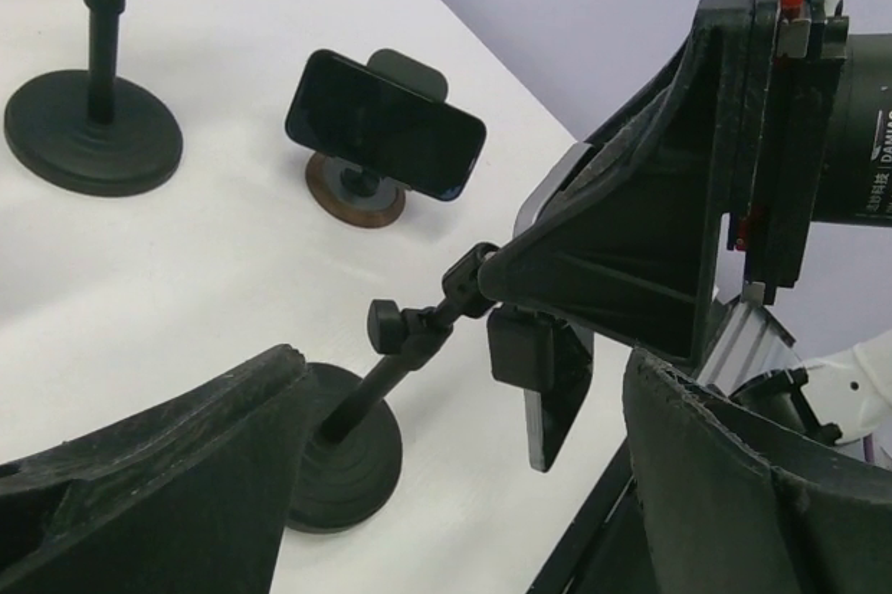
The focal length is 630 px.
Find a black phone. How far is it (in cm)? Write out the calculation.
Position in the image: (361, 118)
Edge pixels: (296, 89), (472, 167)
Apparent size = √((472 − 296)² + (167 − 89)²) = 193 px
True size ≈ 14.9 cm
Distance = focal length × true size ÷ apparent size = 630 × 14.9 ÷ 193 = 48.6 cm
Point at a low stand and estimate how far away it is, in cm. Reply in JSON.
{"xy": [354, 446], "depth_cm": 41.9}
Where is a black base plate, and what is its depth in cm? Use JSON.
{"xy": [112, 158], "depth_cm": 43.9}
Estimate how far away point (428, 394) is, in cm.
48.9
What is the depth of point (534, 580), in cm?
45.0
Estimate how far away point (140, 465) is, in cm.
7.8
